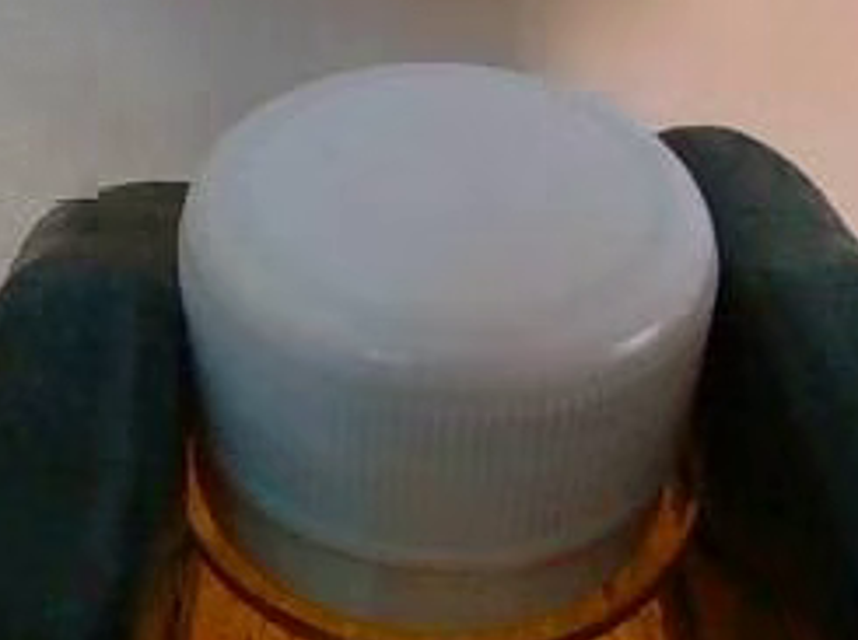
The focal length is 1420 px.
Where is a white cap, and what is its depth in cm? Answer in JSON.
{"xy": [450, 267], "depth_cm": 7.1}
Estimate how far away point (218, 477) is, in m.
0.07
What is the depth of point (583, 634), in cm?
7.5
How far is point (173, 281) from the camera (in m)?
0.07
